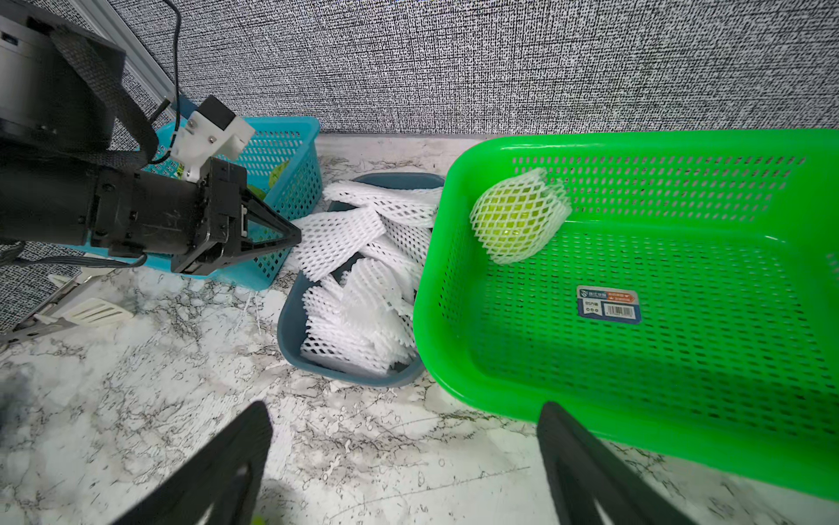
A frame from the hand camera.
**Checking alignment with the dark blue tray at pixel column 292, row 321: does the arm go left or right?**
left

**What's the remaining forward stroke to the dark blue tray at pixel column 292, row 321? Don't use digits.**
nineteen centimetres

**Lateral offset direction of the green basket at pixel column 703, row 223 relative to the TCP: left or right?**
right

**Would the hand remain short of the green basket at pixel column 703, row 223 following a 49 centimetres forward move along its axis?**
no

